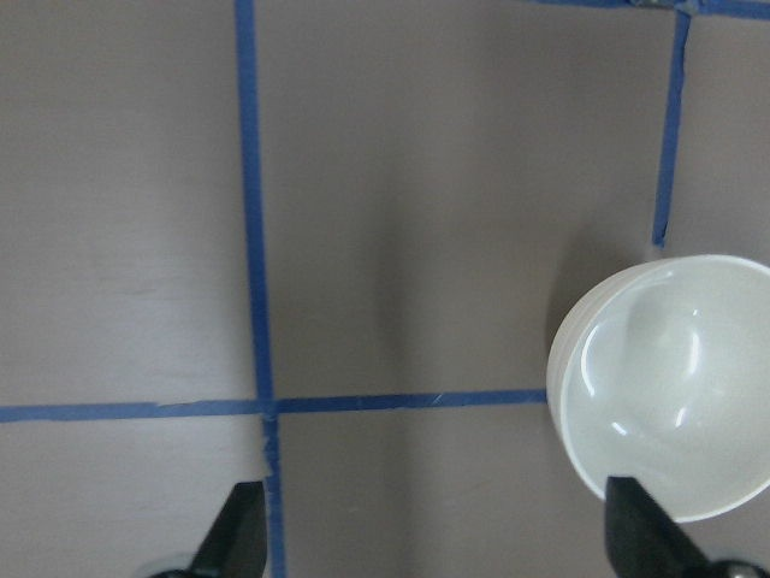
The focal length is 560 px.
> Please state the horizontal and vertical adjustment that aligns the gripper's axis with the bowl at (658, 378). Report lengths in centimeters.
right: 17.0 centimeters / down: 2.4 centimeters
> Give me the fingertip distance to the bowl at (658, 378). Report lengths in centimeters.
27.3 centimeters
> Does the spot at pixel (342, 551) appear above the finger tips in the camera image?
no
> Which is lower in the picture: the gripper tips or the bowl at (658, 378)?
the gripper tips
